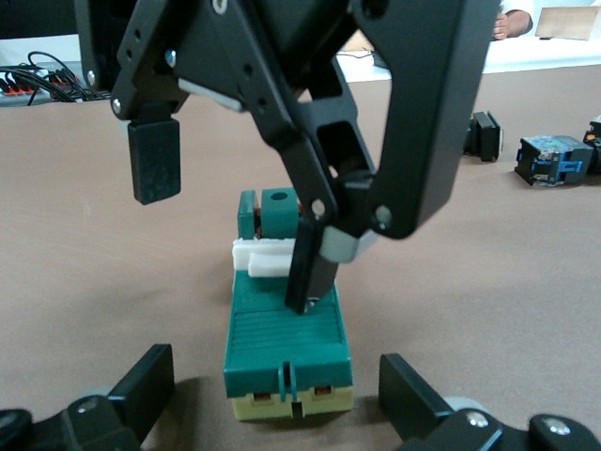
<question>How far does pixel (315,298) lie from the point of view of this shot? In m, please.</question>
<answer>0.135</answer>
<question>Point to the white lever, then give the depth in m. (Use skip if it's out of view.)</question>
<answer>(268,258), 0.149 m</answer>
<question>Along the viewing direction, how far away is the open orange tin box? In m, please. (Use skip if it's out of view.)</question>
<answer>skip</answer>
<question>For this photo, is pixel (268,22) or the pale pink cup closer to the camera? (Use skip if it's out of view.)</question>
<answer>skip</answer>
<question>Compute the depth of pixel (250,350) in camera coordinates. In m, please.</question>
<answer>0.124</answer>
